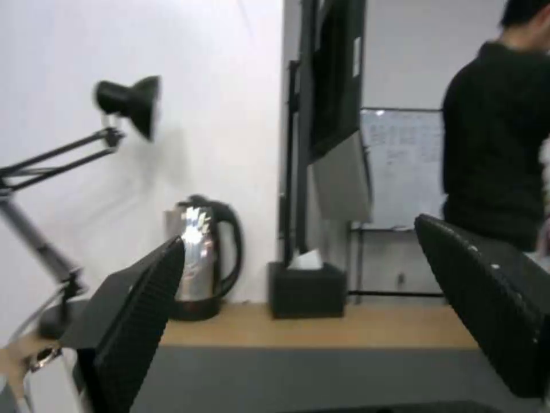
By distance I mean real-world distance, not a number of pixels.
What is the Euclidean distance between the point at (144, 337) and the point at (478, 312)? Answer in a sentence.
Measured in 3D, the distance from the point at (144, 337) to the point at (478, 312) is 0.103 meters.
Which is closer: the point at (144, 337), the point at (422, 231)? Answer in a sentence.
Between the point at (422, 231) and the point at (144, 337), the nearer to the camera turns out to be the point at (144, 337).
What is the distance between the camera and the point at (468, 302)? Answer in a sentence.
The point at (468, 302) has a depth from the camera of 0.089 meters.
